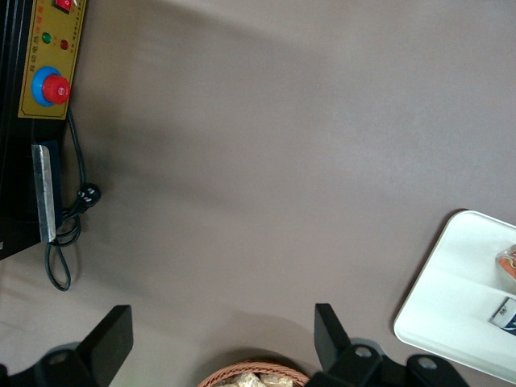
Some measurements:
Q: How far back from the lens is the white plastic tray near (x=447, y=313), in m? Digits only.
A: 0.541
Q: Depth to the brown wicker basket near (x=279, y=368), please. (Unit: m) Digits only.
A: 0.544
